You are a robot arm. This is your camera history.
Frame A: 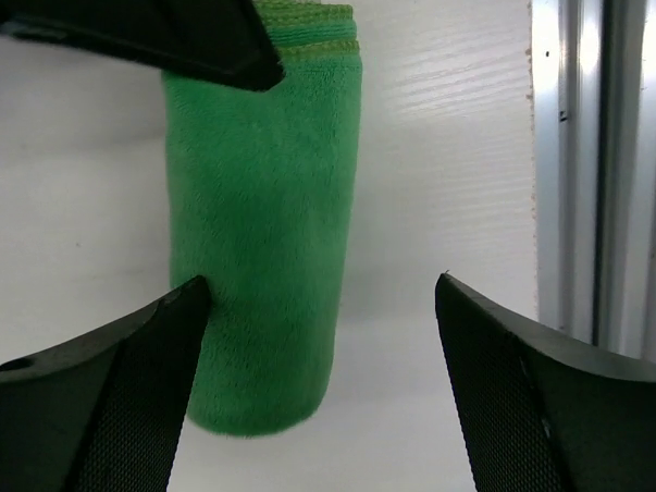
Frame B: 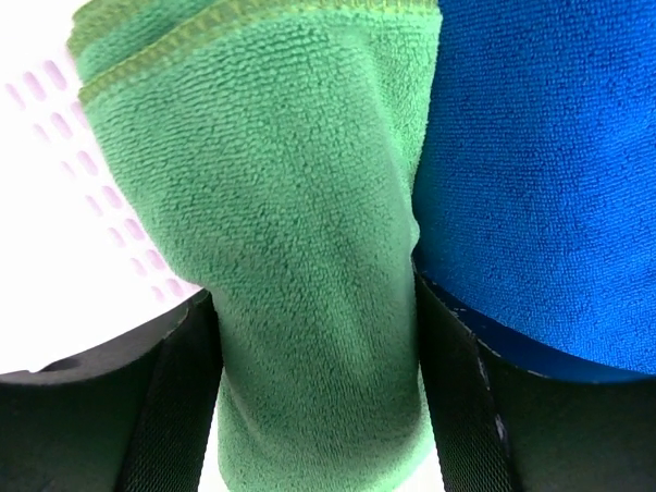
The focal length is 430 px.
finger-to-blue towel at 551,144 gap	3.2 inches
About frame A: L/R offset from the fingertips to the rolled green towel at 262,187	Left 0.8 inches
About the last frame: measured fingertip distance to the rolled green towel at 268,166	2.5 inches
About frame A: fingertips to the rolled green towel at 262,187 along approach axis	1.0 inches
